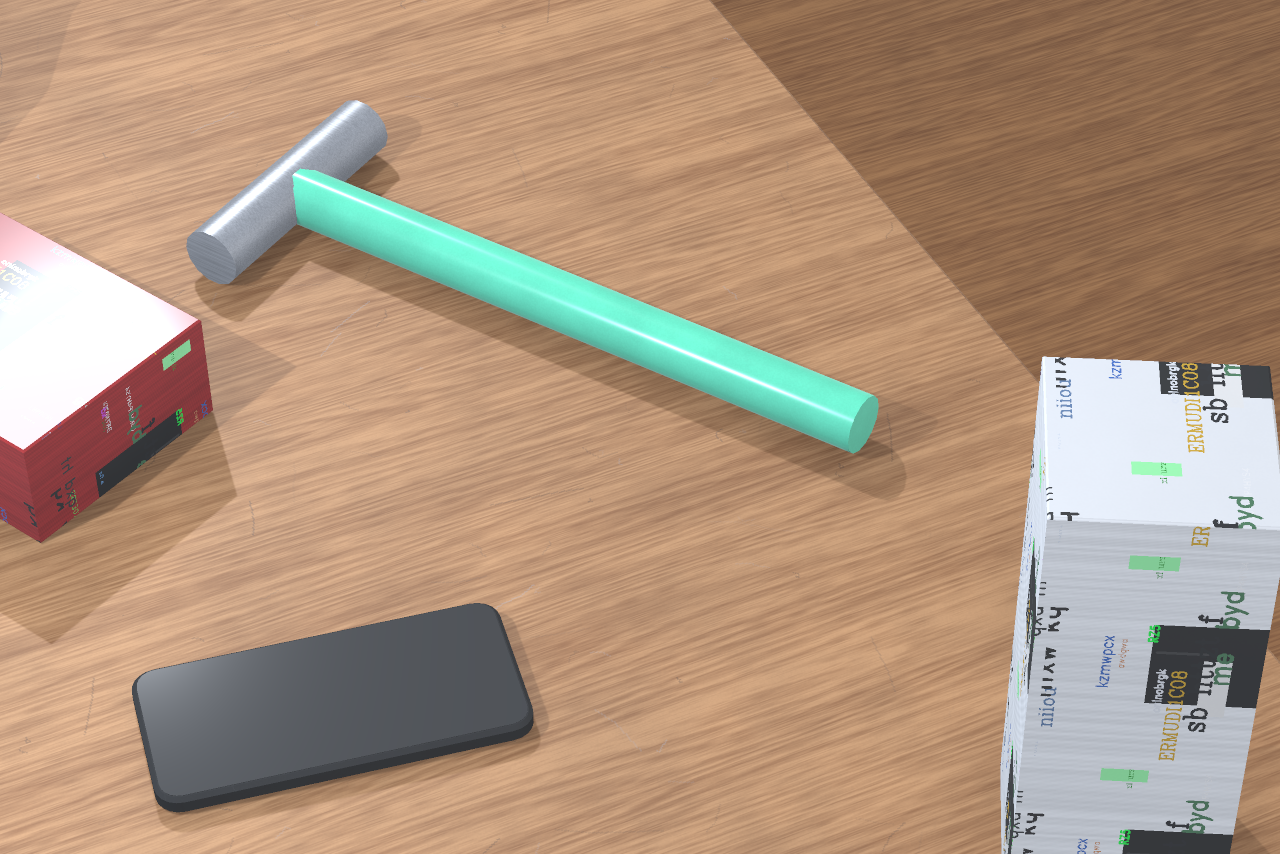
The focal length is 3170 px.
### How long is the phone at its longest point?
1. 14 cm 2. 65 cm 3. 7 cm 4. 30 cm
1

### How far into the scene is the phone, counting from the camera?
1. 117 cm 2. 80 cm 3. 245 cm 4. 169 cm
1

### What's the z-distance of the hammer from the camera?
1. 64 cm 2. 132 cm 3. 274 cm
2

